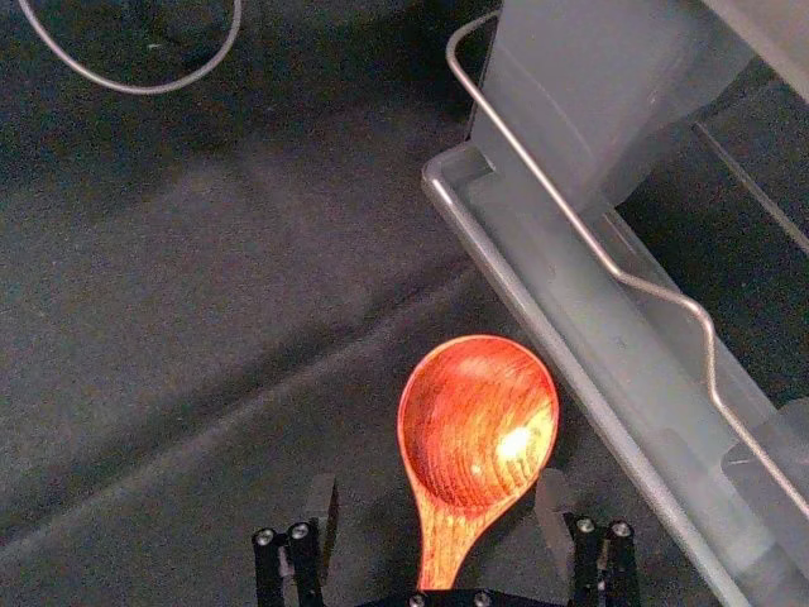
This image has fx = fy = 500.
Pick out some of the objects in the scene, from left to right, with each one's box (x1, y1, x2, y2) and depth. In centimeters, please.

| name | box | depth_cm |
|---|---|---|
| metal wire | [18, 0, 241, 95] | 26.0 |
| wooden spoon | [397, 335, 559, 589] | 19.3 |
| gray plastic dish rack | [423, 0, 809, 606] | 14.7 |

